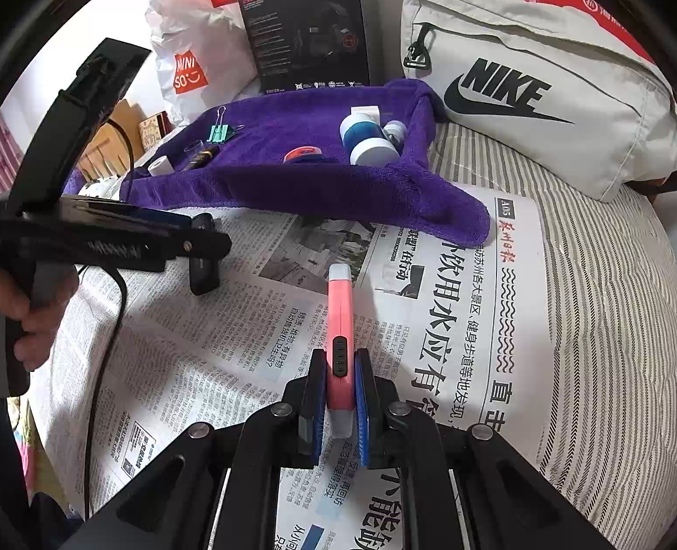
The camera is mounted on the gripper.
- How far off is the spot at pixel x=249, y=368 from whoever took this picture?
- It's roughly 126 mm from the lens.
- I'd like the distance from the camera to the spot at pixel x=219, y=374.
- 125 mm, roughly.
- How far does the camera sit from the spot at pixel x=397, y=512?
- It's roughly 78 mm from the lens.
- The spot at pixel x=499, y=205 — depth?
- Its depth is about 163 mm.
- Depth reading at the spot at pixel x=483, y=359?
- Somewhere near 112 mm.
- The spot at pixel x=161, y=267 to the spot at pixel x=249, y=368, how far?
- Roughly 68 mm.
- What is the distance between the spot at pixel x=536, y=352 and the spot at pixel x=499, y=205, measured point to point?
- I get 107 mm.
